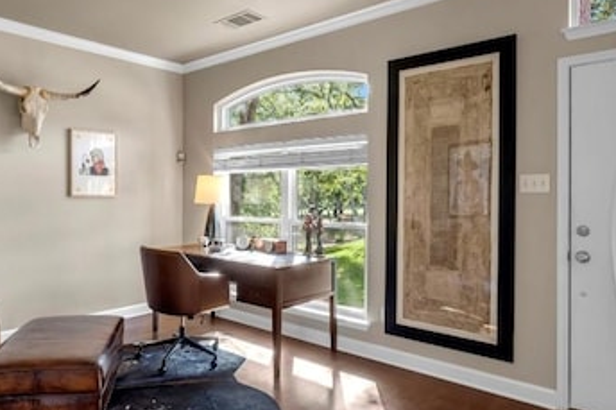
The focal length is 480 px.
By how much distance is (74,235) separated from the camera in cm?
420

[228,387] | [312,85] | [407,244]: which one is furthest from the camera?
[312,85]

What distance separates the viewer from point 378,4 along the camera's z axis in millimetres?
3683

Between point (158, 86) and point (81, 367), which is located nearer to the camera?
point (81, 367)

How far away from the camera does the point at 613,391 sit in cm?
291

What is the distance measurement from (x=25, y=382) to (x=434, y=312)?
2.60 metres

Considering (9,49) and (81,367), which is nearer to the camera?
(81,367)

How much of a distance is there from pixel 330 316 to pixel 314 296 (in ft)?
1.21

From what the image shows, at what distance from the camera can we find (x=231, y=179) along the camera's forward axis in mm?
4964

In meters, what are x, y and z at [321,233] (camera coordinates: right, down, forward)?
(0.08, 0.23, 3.99)

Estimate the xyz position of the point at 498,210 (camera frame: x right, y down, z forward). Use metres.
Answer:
(1.18, 0.03, 3.25)

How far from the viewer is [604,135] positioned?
2917 mm

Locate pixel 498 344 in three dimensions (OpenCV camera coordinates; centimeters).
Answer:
(118, 88, 325)

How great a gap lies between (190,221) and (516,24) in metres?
3.52

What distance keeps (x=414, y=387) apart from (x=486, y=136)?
170cm

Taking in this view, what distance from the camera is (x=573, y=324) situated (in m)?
3.03

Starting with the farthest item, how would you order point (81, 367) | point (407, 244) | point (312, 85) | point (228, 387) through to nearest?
point (312, 85)
point (407, 244)
point (228, 387)
point (81, 367)

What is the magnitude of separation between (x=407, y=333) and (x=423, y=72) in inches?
74.3

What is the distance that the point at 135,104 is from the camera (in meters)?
4.67

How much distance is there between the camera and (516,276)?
3.20 meters

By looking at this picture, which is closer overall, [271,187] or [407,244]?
[407,244]

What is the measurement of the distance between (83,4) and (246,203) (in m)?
2.33

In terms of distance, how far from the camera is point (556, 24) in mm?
3040
